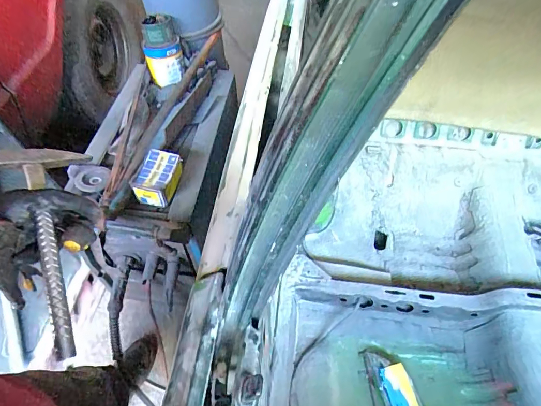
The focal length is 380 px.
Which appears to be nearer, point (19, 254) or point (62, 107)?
point (19, 254)

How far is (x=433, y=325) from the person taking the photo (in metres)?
1.04

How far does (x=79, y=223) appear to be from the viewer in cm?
52.8

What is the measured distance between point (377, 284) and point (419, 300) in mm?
114

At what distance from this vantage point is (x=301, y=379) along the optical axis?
989 mm

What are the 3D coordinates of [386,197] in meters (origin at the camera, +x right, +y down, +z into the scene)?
(0.378, -0.019, 1.245)

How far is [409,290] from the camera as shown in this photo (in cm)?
102.8

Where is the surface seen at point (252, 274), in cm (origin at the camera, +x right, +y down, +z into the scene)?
(-1.6, 6.3, 33.8)

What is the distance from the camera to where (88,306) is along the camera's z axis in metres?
1.41

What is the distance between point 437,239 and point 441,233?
0.99 inches

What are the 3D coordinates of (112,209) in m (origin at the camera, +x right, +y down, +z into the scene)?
(-0.369, 0.016, 0.888)

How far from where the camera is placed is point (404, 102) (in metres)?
0.69

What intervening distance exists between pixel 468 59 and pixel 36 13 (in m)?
1.34

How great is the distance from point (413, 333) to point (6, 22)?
1519mm

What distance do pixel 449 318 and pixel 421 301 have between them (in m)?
0.09

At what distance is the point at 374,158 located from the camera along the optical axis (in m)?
1.23

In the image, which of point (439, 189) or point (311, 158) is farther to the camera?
point (439, 189)

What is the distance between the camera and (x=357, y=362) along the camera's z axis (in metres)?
1.03

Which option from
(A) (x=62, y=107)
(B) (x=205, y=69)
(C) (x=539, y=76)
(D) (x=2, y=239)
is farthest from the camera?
(A) (x=62, y=107)

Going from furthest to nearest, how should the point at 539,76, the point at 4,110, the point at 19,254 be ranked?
1. the point at 4,110
2. the point at 539,76
3. the point at 19,254

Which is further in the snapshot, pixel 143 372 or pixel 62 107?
pixel 62 107

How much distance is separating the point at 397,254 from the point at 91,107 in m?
1.47

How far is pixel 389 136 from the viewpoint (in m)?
1.20
